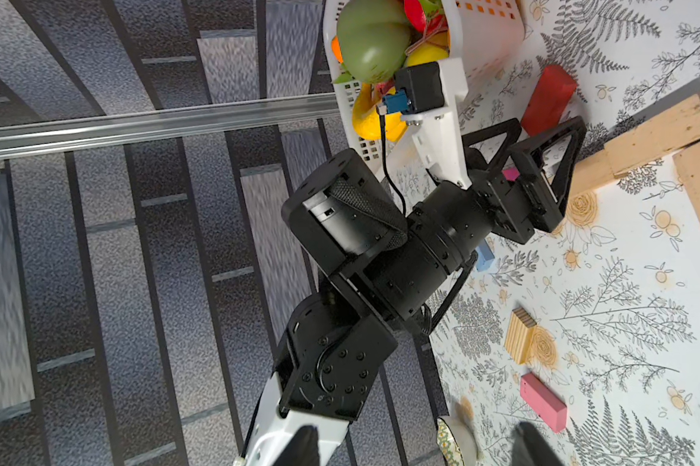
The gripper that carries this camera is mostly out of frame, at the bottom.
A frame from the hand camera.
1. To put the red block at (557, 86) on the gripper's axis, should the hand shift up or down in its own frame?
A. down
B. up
B
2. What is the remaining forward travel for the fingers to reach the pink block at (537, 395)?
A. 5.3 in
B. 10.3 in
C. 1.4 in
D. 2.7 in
B
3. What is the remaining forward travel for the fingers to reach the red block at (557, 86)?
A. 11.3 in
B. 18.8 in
A
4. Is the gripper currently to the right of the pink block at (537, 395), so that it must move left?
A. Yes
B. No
B
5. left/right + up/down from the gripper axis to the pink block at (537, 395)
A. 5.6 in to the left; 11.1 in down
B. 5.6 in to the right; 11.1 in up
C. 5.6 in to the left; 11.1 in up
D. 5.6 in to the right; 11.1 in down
D
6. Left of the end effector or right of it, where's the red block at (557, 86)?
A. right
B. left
A
